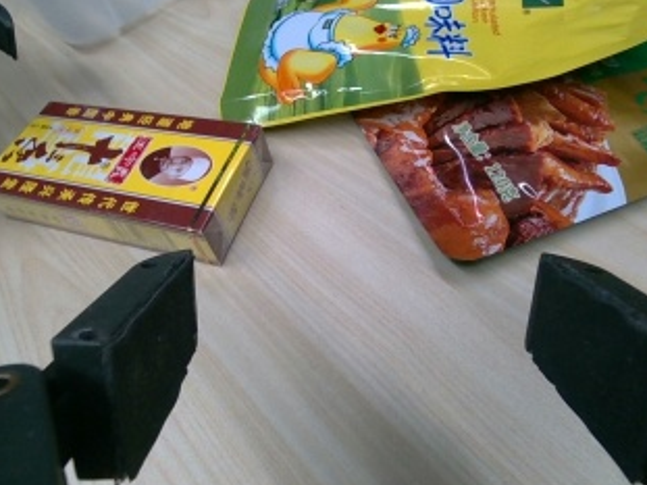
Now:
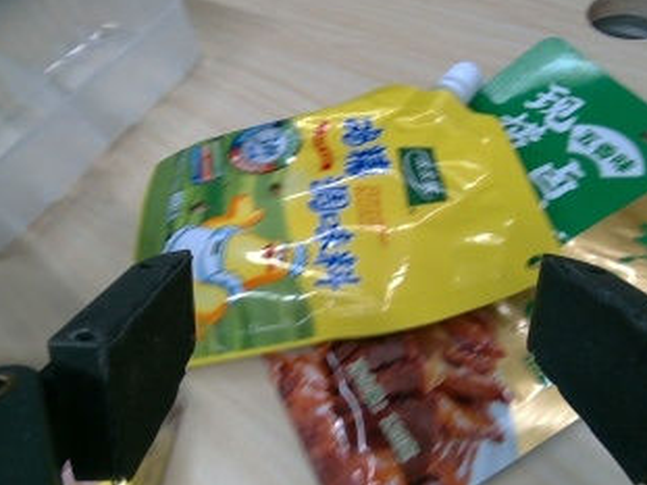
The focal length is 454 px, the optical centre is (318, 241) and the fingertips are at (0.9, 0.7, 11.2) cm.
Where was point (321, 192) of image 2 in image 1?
out of view
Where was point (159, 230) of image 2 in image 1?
[266, 17]
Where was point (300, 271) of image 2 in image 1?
[413, 43]
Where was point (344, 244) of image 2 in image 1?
[457, 28]
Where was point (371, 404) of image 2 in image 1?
[476, 154]
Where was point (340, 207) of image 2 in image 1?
[454, 1]
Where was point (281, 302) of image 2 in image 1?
[390, 65]
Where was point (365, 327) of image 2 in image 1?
[476, 84]
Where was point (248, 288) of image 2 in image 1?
[358, 53]
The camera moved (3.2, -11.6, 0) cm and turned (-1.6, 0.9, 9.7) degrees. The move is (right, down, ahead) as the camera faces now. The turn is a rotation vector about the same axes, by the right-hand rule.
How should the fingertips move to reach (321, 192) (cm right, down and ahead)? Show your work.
Match in image 1: out of view, so can't triangulate
Depth by eye ≈ 22.2 cm
Right of the camera = (x - centre x) × depth / focal length = (321 - 318) × 22.2 / 454 = 0.1 cm
Down from the camera = (y - centre y) × depth / focal length = (192 - 241) × 22.2 / 454 = -2.4 cm
Offset = (right, down, depth) - fingertips = (0.1, -2.4, 22.2) - (0.9, 0.7, 11.2) = (-0.8, -3.1, 11.0) cm
Would the fingertips close on that exact spot? no
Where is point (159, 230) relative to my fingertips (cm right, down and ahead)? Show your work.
Match in image 1: (266, 17)
Lens distortion: small
Without the rotation = (266, 17) rotated by (1.6, -0.9, -9.7) degrees = (219, 13)
Disparity in y = 13 - 230 = -217 px
Pixels from centre = 13 - 241 = -228 px
Depth = (focal length × move down - pixels from centre × move ahead) / disparity = (454 × (-11.6) - (-228) × 0) / (-217) = (-5266.4 - 0) / (-217) = -5266.4 / (-217) = 24.3 cm
Right of the camera = (x - centre x) × depth / focal length = (159 - 318) × 24.3 / 454 = -8.5 cm
Down from the camera = (y - centre y) × depth / focal length = (230 - 241) × 24.3 / 454 = -0.6 cm
Offset = (right, down, depth) - fingertips = (-8.5, -0.6, 24.3) - (0.9, 0.7, 11.2) = (-9.4, -1.3, 13.1) cm
Would the fingertips close on that exact spot? no
